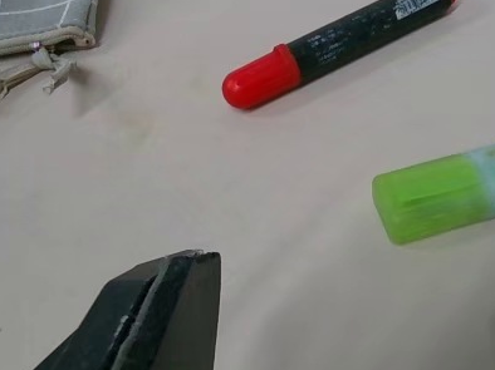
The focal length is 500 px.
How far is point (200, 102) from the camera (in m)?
0.223
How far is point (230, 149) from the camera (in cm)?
20.4
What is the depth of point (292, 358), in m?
0.147
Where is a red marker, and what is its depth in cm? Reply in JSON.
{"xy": [328, 48], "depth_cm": 21.7}
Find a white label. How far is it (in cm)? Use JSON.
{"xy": [410, 4], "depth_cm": 22.9}
